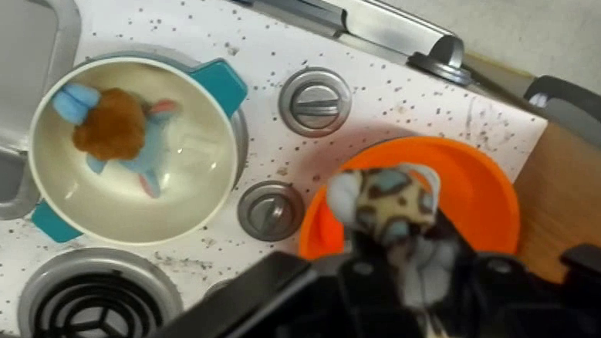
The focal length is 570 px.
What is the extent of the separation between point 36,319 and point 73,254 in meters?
0.064

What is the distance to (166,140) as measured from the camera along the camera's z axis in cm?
40.6

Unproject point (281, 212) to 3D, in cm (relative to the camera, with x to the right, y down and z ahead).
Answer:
(-1.5, 3.5, 45.2)

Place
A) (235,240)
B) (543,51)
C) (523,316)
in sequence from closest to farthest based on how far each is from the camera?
(523,316)
(235,240)
(543,51)

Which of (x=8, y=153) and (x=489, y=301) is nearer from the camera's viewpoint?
(x=489, y=301)

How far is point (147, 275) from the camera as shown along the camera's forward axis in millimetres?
460

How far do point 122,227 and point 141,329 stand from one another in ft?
0.433

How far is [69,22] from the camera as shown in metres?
0.385

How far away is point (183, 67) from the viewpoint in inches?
13.05

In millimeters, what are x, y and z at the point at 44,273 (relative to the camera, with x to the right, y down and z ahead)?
(-203, 83, 451)

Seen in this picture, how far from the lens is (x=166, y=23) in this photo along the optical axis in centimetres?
39.3

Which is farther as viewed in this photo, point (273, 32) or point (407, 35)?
point (407, 35)

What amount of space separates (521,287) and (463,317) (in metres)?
0.020

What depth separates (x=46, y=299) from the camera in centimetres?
45.5

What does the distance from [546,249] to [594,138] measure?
0.374ft

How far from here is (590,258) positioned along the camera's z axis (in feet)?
0.427

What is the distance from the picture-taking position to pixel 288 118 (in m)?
0.423

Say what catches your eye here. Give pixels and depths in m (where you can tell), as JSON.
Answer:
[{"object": "cream pot", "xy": [195, 179], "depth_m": 0.405}, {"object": "orange bowl", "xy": [484, 190], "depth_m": 0.411}, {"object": "beige spotted toy", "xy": [388, 205]}]
